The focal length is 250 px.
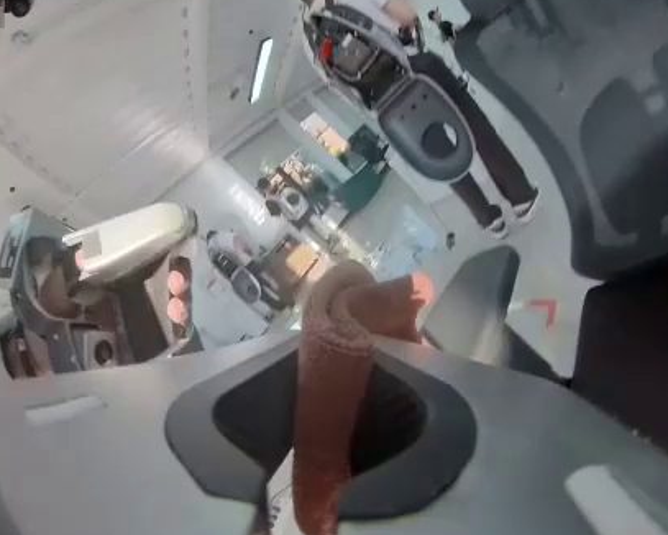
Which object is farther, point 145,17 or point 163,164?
point 163,164

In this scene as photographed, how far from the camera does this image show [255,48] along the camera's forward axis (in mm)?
2537

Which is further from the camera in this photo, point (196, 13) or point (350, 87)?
point (196, 13)

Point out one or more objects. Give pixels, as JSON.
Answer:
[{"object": "cloth", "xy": [334, 401]}]

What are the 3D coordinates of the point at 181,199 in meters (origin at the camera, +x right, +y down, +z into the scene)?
(-2.705, -1.095, 3.851)

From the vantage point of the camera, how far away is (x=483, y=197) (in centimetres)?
122.0

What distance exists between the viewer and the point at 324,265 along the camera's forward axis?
4306 millimetres

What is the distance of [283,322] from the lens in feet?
12.888

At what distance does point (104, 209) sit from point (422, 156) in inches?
160.21

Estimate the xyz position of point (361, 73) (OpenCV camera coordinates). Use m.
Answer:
(0.128, -0.846, 0.873)

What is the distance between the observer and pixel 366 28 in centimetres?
66.0

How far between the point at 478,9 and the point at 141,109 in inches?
125.26

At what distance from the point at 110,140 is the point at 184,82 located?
1.104 metres

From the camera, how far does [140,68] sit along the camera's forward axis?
4.864ft

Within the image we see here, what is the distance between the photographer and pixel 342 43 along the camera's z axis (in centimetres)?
73.8

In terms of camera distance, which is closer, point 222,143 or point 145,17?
point 145,17

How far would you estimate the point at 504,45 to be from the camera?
298 millimetres

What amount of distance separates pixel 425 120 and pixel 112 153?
3290mm
